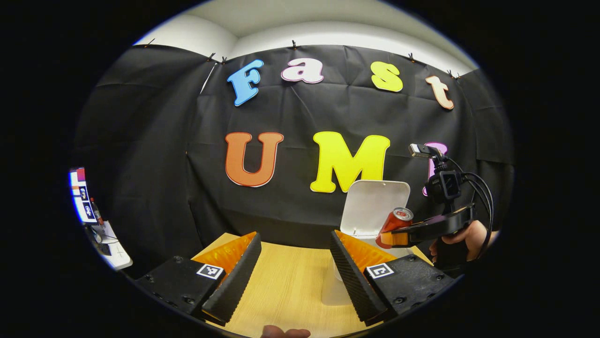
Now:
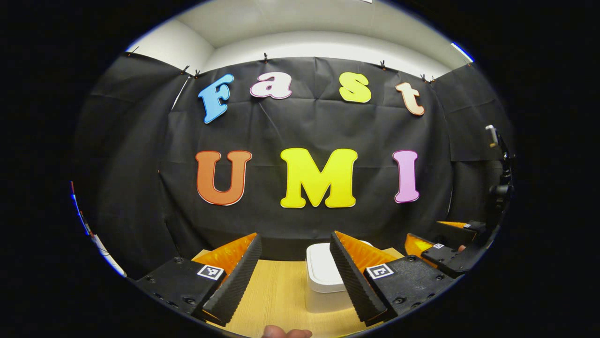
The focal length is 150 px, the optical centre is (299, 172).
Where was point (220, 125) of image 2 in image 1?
[250, 107]
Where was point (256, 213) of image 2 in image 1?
[284, 196]
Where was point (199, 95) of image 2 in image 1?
[229, 79]
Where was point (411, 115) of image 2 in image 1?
[442, 108]
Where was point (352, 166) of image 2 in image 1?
[384, 153]
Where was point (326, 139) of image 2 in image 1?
[359, 124]
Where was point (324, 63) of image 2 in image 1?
[354, 51]
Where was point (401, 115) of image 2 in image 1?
[431, 107]
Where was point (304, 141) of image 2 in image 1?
[338, 125]
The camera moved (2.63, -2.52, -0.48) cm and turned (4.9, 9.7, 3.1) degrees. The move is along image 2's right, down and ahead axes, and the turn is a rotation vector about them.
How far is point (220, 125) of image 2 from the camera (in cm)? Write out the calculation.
In image 1: (250, 107)
Lens distortion: too large to triangulate
Depth ≈ 62.2 cm
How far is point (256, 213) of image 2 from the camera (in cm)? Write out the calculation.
In image 1: (284, 196)
Lens distortion: too large to triangulate
Depth ≈ 60.8 cm
